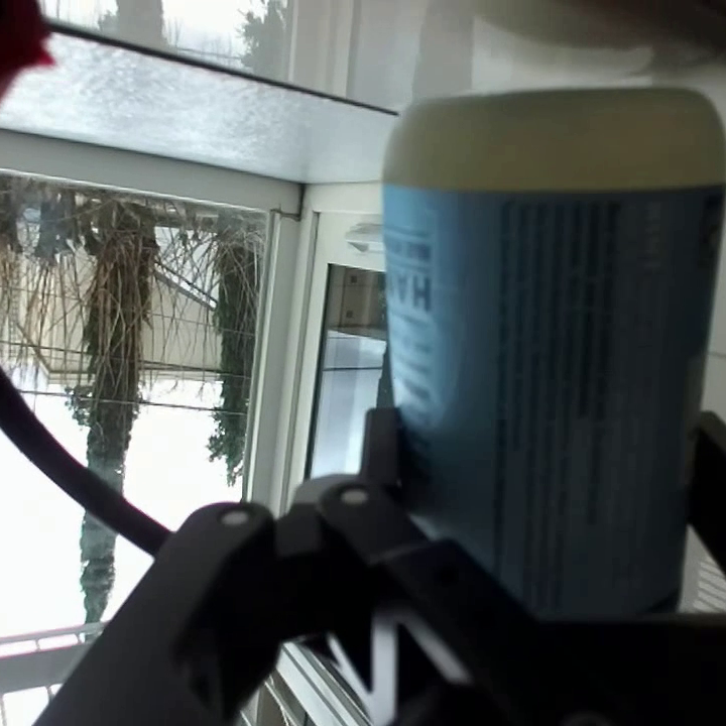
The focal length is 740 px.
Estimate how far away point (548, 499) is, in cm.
12.7
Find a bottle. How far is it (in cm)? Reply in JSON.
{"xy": [557, 332], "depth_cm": 12.1}
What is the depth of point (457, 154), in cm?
12.1
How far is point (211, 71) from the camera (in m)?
0.203
